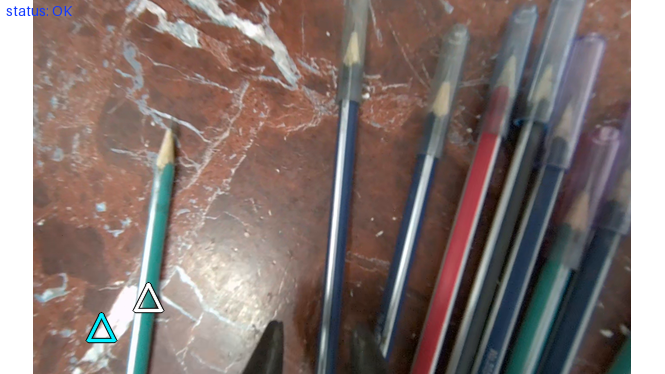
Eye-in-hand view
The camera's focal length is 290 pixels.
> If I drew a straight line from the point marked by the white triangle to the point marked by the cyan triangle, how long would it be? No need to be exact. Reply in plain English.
I get 1 in.
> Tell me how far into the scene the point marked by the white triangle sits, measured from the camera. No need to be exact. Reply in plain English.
Roughly 4 in from the viewpoint.
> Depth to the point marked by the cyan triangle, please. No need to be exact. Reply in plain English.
Close to 5 in.
